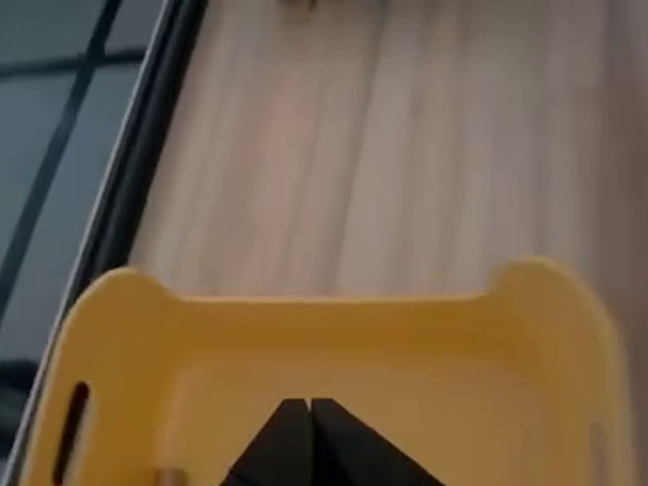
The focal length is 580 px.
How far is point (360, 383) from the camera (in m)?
0.267
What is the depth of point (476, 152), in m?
0.288
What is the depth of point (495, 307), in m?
0.219
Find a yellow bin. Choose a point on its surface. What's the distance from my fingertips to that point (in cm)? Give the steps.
Where the fingertips would meet: pixel (304, 426), depth ≈ 11.0 cm
Yellow bin: pixel (479, 376), depth ≈ 24.9 cm
Forward = object depth - fingertip depth = 24.9 - 11.0 = 13.9 cm
Right of the fingertips ≈ 8.9 cm
Down from the fingertips ≈ 0.3 cm
Straight-line distance = sqrt(forward^2 + right^2 + down^2) = sqrt(13.9^2 + 8.9^2 + 0.3^2) = 16.5 cm
